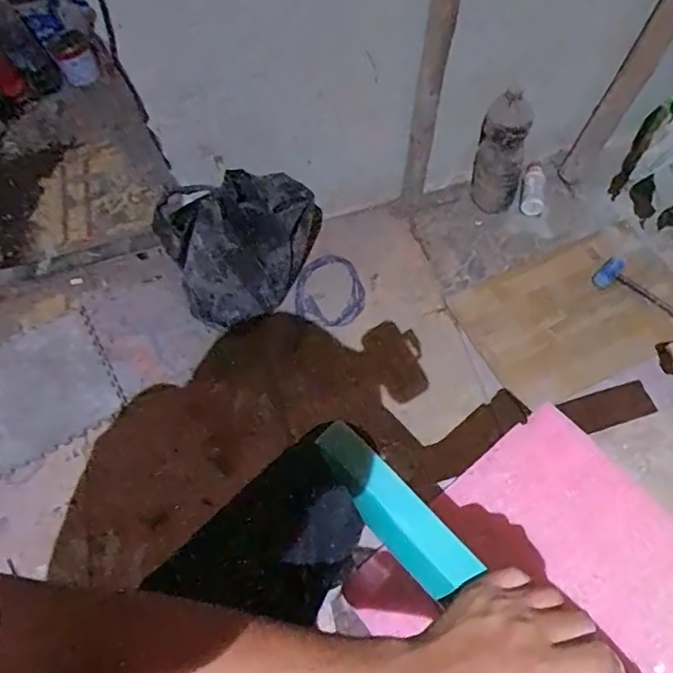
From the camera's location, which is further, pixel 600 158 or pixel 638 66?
pixel 600 158

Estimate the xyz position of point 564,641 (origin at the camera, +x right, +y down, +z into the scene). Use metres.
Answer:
(0.146, 0.195, 0.368)

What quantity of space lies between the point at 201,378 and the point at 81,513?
0.332 metres

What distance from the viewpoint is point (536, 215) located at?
133.7 centimetres

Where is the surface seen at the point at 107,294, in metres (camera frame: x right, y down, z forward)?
(-0.501, -0.093, 1.326)

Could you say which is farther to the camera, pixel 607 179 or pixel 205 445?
pixel 607 179

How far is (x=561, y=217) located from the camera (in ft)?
4.445

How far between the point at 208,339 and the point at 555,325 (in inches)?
29.11

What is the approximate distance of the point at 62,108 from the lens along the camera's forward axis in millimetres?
1603

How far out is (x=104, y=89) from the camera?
1.630 metres

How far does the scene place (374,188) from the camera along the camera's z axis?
1350mm

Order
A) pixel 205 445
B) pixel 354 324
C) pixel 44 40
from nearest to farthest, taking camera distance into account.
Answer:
1. pixel 205 445
2. pixel 354 324
3. pixel 44 40

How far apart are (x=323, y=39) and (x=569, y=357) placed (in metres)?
0.759

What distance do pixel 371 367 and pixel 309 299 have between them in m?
0.211

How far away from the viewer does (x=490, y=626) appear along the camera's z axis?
38.0 cm

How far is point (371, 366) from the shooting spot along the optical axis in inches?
47.97

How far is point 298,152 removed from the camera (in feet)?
4.007

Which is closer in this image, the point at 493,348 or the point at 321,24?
the point at 321,24

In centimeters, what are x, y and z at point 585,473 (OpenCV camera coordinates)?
(28.8, 15.8, 66.4)

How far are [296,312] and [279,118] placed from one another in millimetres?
391

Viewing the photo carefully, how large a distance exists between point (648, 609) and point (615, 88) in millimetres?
1107

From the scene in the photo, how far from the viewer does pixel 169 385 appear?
124.4 cm

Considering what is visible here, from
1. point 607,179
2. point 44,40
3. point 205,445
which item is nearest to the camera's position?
point 205,445
